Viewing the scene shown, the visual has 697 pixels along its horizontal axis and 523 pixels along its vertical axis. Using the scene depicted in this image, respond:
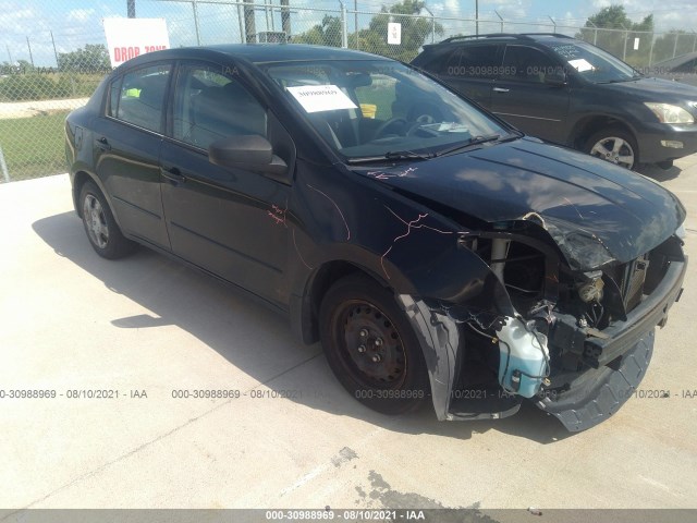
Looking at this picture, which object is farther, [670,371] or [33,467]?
[670,371]

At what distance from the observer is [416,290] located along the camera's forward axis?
2455 mm

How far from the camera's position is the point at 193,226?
3646mm

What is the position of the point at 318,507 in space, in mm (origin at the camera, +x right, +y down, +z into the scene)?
(-125, 1027, 2381)

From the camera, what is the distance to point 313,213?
285 centimetres

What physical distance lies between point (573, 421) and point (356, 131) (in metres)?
1.84

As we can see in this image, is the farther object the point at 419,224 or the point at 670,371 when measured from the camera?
the point at 670,371

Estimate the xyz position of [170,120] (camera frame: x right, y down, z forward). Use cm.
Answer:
(-118, -93, 377)

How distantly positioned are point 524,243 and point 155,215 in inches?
103

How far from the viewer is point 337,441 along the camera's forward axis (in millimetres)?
2754

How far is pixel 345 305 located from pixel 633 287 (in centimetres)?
143

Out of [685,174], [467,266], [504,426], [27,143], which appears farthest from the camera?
[27,143]

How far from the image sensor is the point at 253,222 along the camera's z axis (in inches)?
126

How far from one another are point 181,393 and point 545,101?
6276 millimetres

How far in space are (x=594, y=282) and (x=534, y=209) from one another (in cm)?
40

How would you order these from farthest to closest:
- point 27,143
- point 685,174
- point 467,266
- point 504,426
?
1. point 27,143
2. point 685,174
3. point 504,426
4. point 467,266

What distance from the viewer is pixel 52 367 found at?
3414mm

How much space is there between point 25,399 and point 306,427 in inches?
62.7

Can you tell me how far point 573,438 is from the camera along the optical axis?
275cm

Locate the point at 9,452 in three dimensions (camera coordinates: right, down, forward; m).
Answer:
(-1.62, 0.91, 2.72)

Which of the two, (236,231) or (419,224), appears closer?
(419,224)

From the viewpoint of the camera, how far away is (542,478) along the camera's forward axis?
8.21 ft

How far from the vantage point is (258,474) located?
2564 millimetres
